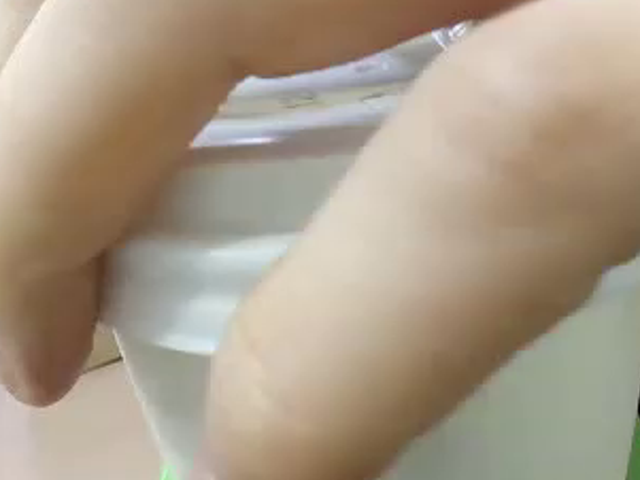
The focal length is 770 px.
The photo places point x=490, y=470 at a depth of 3 inches.
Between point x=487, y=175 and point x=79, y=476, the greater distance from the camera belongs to point x=79, y=476.
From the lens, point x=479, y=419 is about 3 inches away.
